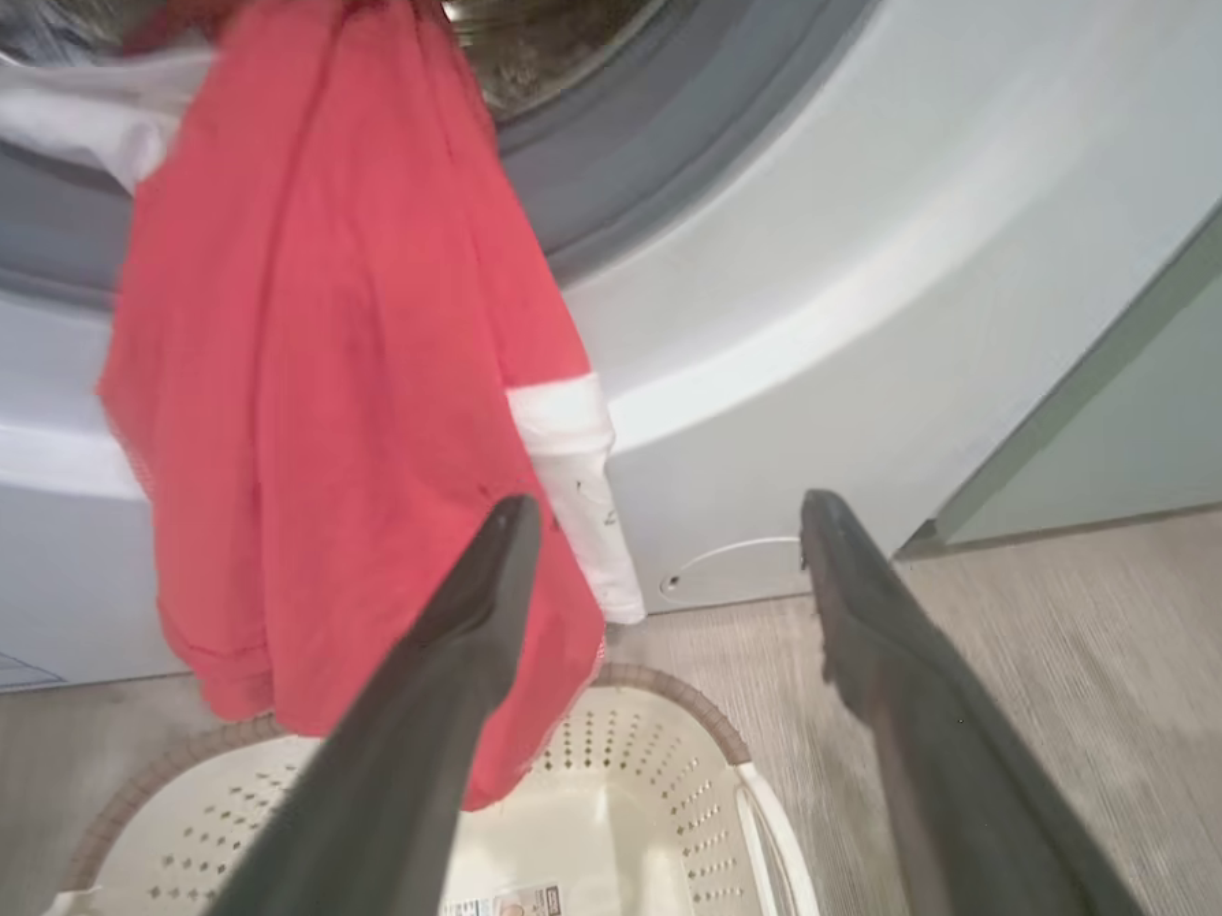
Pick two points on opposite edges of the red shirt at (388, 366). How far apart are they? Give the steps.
Real size ≈ 14.3 cm
Endpoints: (129, 466), (562, 300)
Size in pixels = √((562 − 129)² + (466 − 300)²) = 464 px
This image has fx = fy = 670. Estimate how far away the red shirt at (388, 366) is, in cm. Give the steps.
Depth = focal length × real size ÷ size in pixels = 670 × 14.3 ÷ 464 = 20.6 cm
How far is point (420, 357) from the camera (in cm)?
19.7
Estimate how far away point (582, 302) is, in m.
0.23
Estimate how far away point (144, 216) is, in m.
0.18
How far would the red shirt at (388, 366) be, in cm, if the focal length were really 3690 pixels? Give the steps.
Depth = focal length × real size ÷ size in pixels = 3690 × 14.3 ÷ 464 = 113.7 cm
